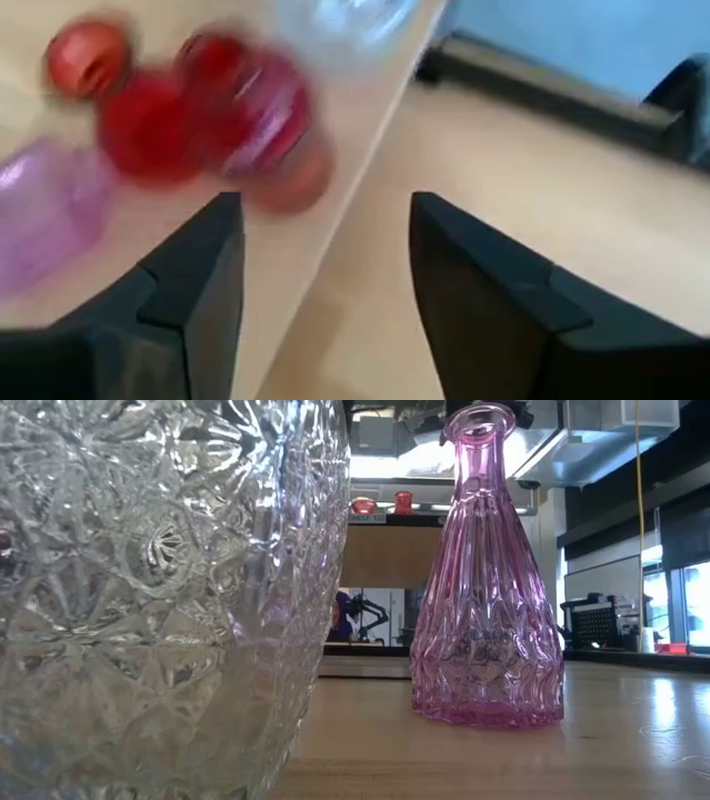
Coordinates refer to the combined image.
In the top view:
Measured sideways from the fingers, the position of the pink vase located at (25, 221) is 15.1 cm to the left.
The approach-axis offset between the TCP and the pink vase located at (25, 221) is 18.3 cm.
